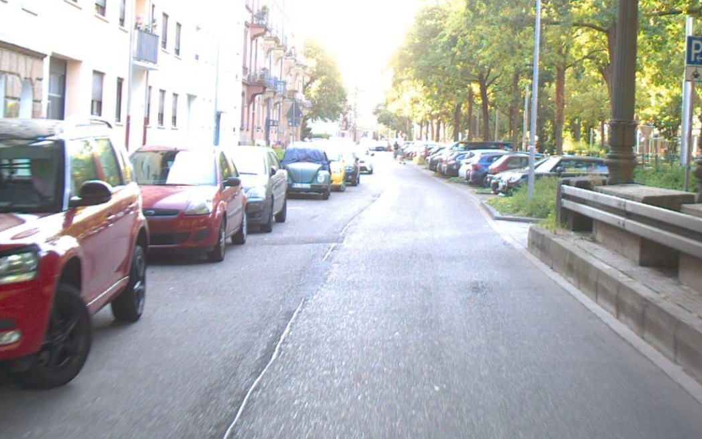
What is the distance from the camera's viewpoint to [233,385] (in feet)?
23.3

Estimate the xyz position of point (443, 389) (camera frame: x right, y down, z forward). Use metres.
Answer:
(0.59, 1.03, 7.01)

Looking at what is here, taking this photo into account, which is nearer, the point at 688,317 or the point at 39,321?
the point at 39,321

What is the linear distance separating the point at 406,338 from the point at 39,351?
333 cm

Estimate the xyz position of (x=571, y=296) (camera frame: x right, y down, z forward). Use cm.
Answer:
(230, 76, 1127)

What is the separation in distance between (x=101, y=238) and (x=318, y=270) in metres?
6.10

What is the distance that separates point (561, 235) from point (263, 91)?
58424 mm

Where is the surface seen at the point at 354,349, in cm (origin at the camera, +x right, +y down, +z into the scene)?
(3, 93, 829)

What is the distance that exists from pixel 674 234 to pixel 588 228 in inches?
221

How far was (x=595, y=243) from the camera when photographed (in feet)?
44.7

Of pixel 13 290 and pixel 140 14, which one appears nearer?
pixel 13 290

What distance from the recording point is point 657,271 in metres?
10.7

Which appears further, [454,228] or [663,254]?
[454,228]

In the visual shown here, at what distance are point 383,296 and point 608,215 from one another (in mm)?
2968

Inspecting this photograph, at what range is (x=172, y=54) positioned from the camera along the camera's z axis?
4223cm

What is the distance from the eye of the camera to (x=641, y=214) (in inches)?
423

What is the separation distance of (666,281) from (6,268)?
5956 mm

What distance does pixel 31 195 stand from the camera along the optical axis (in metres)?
7.54

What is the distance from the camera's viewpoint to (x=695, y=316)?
798 centimetres

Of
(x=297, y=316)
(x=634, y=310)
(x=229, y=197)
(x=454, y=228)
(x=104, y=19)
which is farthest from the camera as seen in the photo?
(x=104, y=19)

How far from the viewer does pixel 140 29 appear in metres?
35.1

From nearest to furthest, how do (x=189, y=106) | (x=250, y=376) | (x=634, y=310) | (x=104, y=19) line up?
1. (x=250, y=376)
2. (x=634, y=310)
3. (x=104, y=19)
4. (x=189, y=106)

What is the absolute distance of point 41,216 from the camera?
23.4ft
